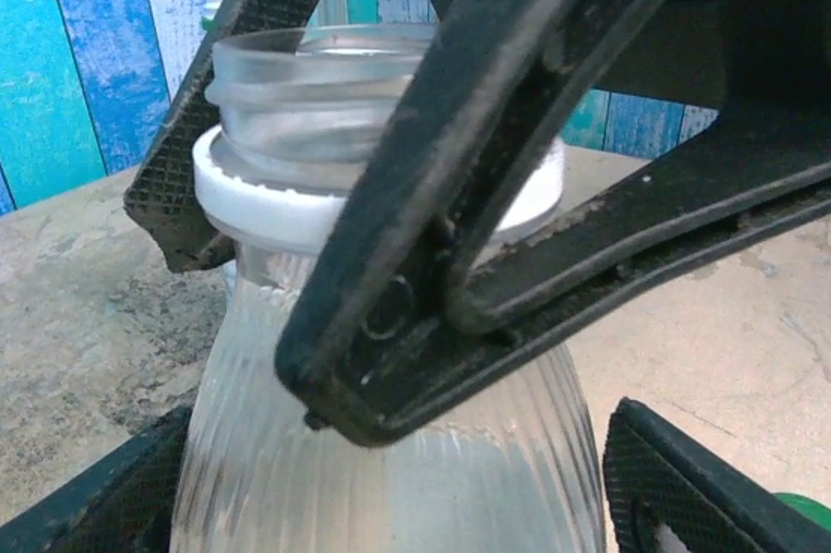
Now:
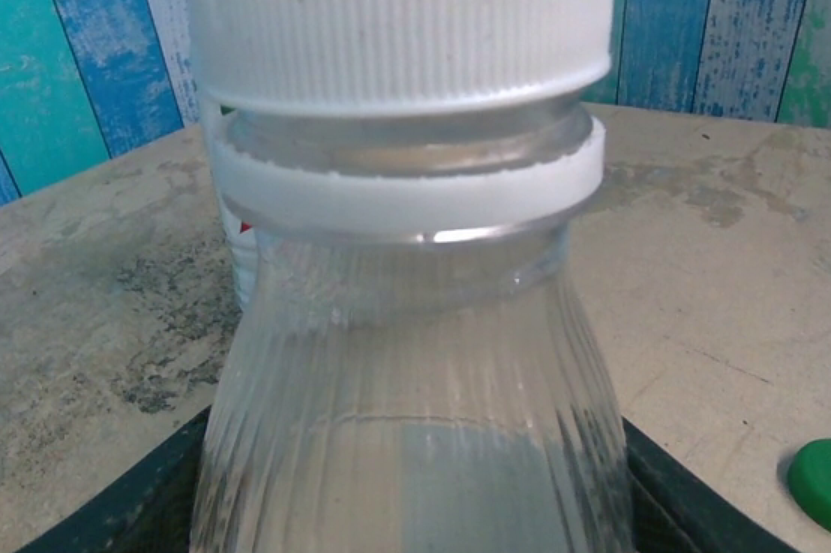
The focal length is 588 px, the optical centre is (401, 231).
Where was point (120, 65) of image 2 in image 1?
[123, 84]
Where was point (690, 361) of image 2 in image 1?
[659, 410]
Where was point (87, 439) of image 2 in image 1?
[75, 460]
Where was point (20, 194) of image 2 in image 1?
[15, 207]
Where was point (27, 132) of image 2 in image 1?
[27, 146]
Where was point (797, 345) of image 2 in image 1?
[760, 399]
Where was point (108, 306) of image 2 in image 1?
[100, 326]
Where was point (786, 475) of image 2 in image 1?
hidden
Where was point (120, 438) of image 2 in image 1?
hidden
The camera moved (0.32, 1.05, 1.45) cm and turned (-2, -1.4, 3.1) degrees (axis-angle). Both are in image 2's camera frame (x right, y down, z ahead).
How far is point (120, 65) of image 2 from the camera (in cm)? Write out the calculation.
In image 1: (123, 84)
Lens distortion: small
With the camera's turn undone = (123, 84) rotated by (2, 1.4, -3.1) degrees = (130, 79)
Parallax in y = 79 - 65 = 14 px
Pixels from centre = 79 - 231 = -152 px
Depth = (focal length * move down - pixels from centre * move ahead) / parallax = (588 * 1.05 - (-152) * 1.45) / 14 = (617.4 - (-220.4)) / 14 = 837.8 / 14 = 59.8 cm
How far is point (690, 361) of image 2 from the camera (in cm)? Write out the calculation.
In image 1: (659, 410)
Lens distortion: small
With the camera's turn undone = (659, 410) rotated by (2, 1.4, -3.1) degrees = (683, 375)
Parallax in y = 375 - 361 = 14 px
Pixels from centre = 375 - 231 = 144 px
Depth = (focal length * move down - pixels from centre * move ahead) / parallax = (588 * 1.05 - 144 * 1.45) / 14 = (617.4 - 208.8) / 14 = 408.6 / 14 = 29.2 cm
